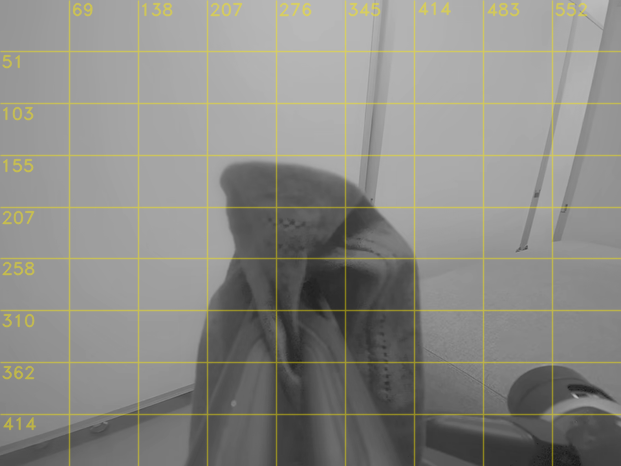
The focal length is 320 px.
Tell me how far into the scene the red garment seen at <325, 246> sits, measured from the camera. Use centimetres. 9.1 cm.
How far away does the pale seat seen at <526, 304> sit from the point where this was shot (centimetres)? 61.7 cm.
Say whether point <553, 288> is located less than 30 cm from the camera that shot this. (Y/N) N.
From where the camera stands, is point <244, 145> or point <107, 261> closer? Point <107, 261>.
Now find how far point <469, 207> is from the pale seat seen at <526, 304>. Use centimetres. 69.3 cm.
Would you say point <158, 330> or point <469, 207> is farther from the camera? Point <469, 207>.
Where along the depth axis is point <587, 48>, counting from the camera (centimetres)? 120.4 cm.
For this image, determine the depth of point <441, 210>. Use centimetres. 114.7 cm.
